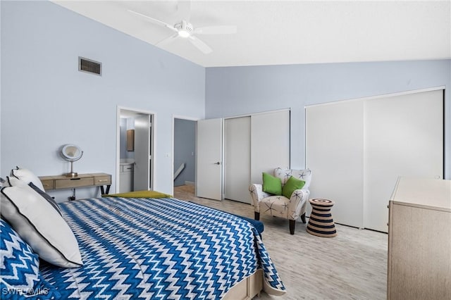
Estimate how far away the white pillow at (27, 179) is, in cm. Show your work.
Endpoints: (11, 171), (44, 187)
True size ≈ 32.0 cm
Apparent size = √((44 - 11)² + (187 - 171)²) = 37 px
Focal length ≈ 210 px
Distance from the camera = focal length × true size / apparent size = 210 × 32.0 / 37 = 181.6 cm
